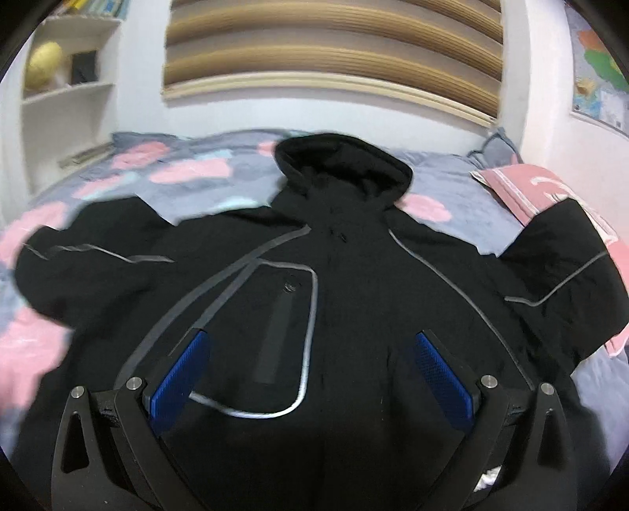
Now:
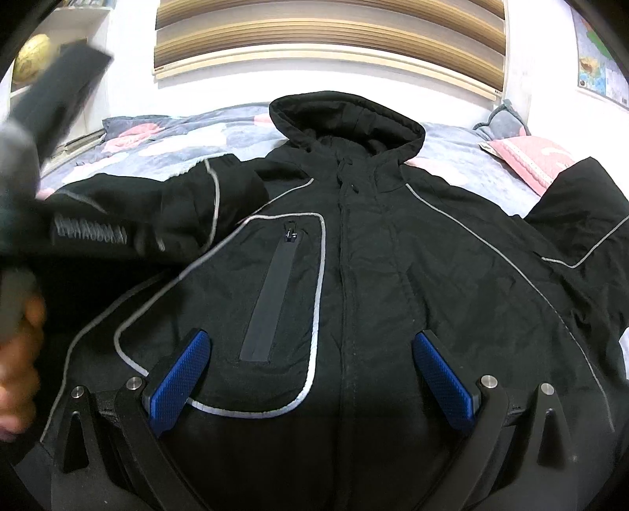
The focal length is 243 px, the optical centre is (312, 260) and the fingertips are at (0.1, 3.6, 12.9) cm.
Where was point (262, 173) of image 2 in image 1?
[265, 220]
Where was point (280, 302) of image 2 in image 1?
[281, 342]
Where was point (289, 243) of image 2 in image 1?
[287, 293]
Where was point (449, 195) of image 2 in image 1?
[429, 240]
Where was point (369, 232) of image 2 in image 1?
[355, 281]
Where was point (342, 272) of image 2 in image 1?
[328, 321]
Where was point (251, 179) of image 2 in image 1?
[256, 226]
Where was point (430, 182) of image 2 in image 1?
[413, 228]
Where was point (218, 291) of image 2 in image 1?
[232, 328]
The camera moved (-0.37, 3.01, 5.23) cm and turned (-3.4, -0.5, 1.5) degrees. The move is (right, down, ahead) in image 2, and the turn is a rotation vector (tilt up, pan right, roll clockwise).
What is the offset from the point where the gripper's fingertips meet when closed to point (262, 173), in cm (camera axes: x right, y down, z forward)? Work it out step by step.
Same point in image 1: (265, 220)
Lens distortion: too large to triangulate
Depth ≈ 27.4 cm
Right of the camera ≈ -6.1 cm
Down from the camera ≈ -10.4 cm
Offset = (right, down, depth) − fingertips = (-6.1, -10.4, 27.4) − (0.1, 3.6, 12.9) = (-6.2, -14.0, 14.5) cm
Between the fingers? no
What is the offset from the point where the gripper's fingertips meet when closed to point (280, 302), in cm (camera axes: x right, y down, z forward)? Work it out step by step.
Same point in image 1: (281, 342)
Lens distortion: too large to triangulate
Depth ≈ 13.5 cm
Right of the camera = (x − centre x) × depth / focal length = (280 − 312) × 13.5 / 243 = -1.8 cm
Down from the camera = (y − centre y) × depth / focal length = (302 − 260) × 13.5 / 243 = 2.3 cm
Offset = (right, down, depth) − fingertips = (-1.8, 2.3, 13.5) − (0.1, 3.6, 12.9) = (-1.9, -1.3, 0.6) cm
Between the fingers? maybe
